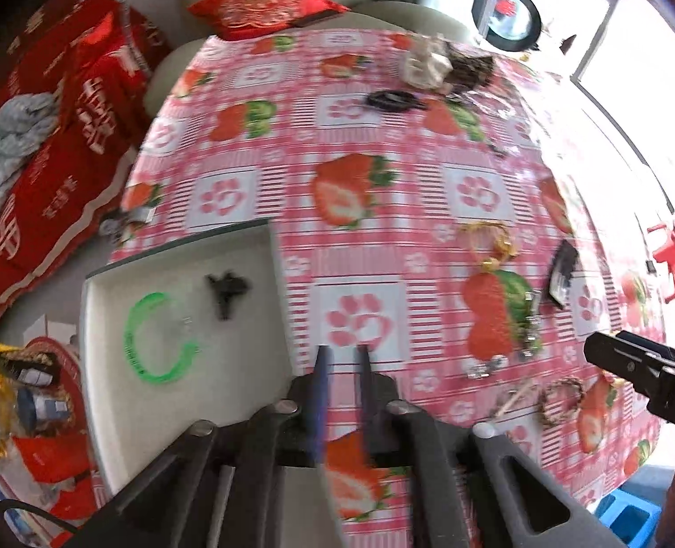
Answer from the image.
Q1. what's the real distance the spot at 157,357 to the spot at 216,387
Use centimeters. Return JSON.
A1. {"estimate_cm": 6.3}

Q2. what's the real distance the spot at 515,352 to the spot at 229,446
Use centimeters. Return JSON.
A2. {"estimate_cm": 22.5}

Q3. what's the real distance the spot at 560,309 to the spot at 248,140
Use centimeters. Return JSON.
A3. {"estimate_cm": 37.1}

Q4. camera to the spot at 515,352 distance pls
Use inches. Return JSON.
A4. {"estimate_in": 7.6}

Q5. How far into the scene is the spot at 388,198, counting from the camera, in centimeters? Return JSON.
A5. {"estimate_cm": 24.0}

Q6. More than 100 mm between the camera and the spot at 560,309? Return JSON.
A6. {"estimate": true}

